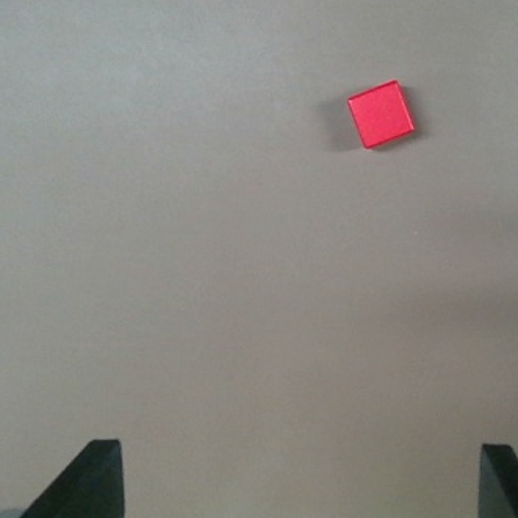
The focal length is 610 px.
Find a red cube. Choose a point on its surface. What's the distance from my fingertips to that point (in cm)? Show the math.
Where the fingertips would meet: at (301, 481), depth ≈ 16.4 cm
Red cube: at (382, 116), depth ≈ 56.4 cm
Forward = object depth - fingertip depth = 56.4 - 16.4 = 40.0 cm
Right of the fingertips ≈ 5.0 cm
Down from the fingertips ≈ -18.8 cm
Distance = √(forward² + right² + down²) = √(40.0² + 5.0² + (-18.8)²) = 44.5 cm
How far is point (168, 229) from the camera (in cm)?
63.8
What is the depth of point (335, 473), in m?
0.693
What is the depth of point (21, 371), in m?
0.674
